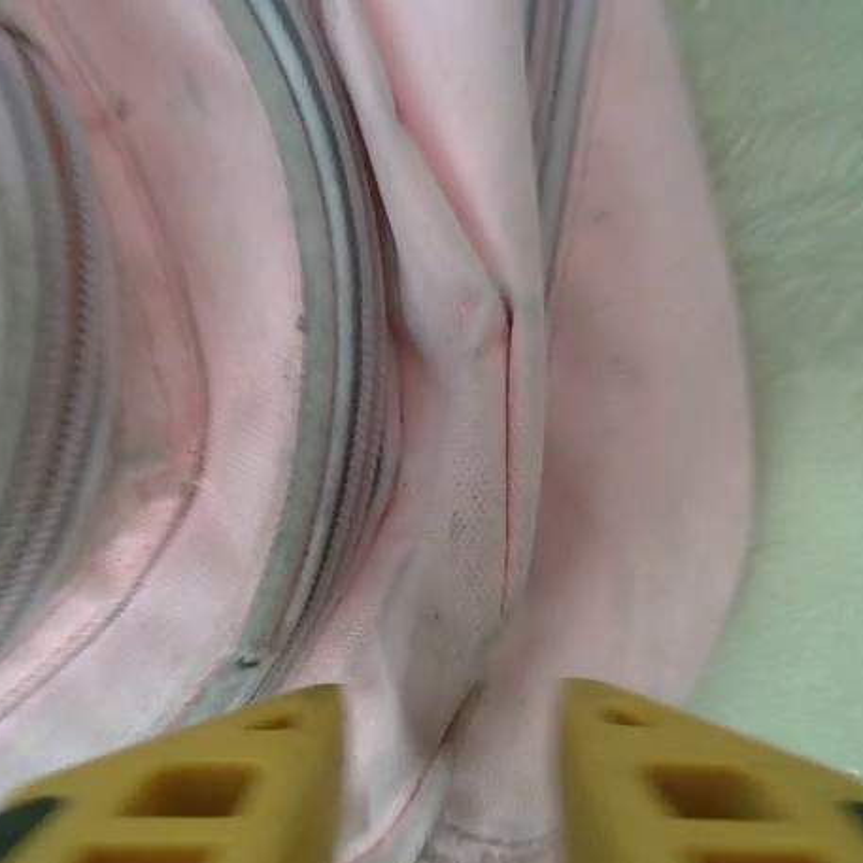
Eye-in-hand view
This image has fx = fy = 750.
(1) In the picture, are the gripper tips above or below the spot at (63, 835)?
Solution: above
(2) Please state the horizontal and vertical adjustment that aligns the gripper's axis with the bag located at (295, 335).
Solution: left: 1.1 in, up: 1.2 in
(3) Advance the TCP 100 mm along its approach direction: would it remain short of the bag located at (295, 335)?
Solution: no
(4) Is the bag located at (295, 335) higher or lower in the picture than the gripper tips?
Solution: higher
